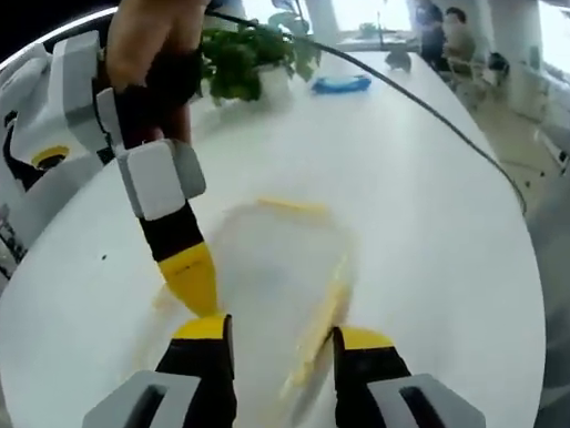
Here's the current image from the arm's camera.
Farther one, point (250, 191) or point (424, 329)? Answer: Point (250, 191).
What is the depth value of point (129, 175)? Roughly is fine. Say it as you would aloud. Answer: Eight centimetres.
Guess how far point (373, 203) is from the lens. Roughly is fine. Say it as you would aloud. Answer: Twenty-seven centimetres.
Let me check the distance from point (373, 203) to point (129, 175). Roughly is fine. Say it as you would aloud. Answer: Twenty-five centimetres.
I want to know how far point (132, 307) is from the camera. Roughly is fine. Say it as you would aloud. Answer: Twenty-three centimetres.
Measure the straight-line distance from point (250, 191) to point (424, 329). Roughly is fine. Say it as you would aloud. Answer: Twenty-eight centimetres.
